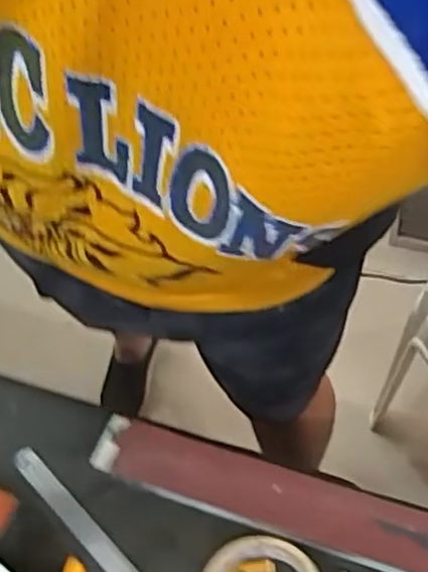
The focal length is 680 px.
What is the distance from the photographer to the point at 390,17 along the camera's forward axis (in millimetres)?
201

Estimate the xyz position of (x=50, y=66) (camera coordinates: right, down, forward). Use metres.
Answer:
(-0.065, -0.086, 0.305)

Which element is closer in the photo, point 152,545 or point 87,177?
point 87,177

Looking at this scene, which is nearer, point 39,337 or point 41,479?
point 41,479

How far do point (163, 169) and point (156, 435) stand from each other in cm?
33.0

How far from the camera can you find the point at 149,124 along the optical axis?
0.31 m

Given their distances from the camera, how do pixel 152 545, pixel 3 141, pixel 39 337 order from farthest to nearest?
pixel 39 337 > pixel 152 545 > pixel 3 141

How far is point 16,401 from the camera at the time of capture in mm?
663

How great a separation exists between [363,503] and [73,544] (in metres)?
0.26

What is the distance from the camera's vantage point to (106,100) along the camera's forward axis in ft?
1.04

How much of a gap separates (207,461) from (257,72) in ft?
1.37

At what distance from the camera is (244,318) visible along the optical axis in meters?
0.68

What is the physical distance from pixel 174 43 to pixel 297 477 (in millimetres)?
424

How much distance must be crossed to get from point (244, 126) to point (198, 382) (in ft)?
4.22

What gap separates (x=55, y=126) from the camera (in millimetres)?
339

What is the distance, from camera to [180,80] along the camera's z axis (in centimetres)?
28.1

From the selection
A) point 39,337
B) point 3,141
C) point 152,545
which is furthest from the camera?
point 39,337

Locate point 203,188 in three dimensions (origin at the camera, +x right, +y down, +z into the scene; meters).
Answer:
(-0.004, -0.043, 0.330)

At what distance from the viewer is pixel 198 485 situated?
0.59m

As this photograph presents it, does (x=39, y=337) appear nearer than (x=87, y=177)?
No

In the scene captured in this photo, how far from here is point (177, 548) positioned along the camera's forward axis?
0.56 metres

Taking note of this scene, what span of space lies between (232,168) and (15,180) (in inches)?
6.21

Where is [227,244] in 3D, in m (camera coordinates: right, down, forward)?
(0.008, -0.019, 0.361)
